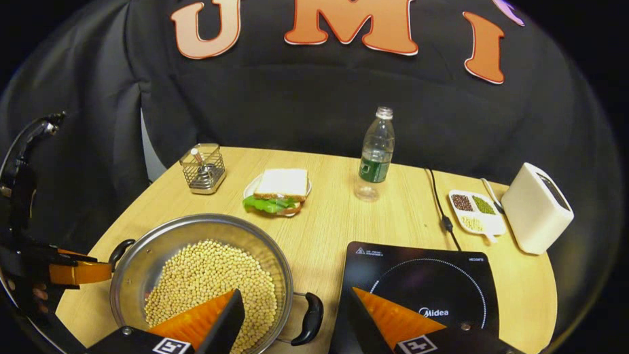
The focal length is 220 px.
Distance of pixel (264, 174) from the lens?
460 millimeters

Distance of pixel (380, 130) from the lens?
386 millimeters

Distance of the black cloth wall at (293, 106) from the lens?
609 millimeters

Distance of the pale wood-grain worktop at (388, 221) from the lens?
400 millimeters

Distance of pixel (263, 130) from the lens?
674 millimeters

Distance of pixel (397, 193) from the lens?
484 millimeters

